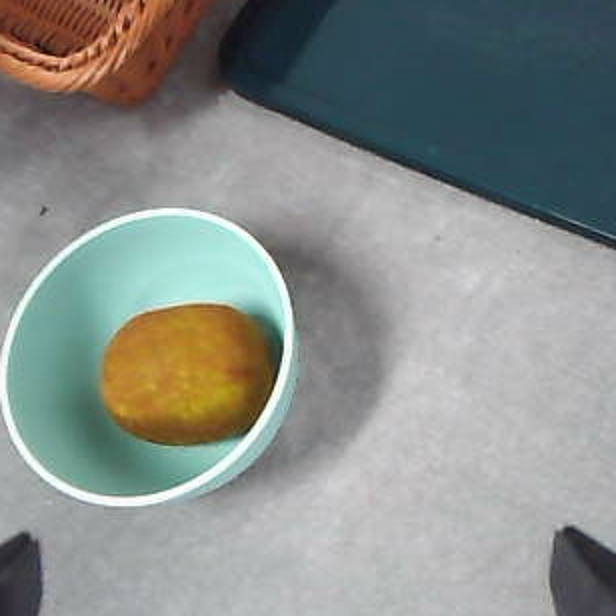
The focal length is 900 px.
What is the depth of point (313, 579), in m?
0.347
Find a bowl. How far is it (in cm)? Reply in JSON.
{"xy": [145, 261], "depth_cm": 38.2}
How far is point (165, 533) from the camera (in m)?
0.370
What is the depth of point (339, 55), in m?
0.429
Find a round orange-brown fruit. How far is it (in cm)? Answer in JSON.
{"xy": [189, 371], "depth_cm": 34.0}
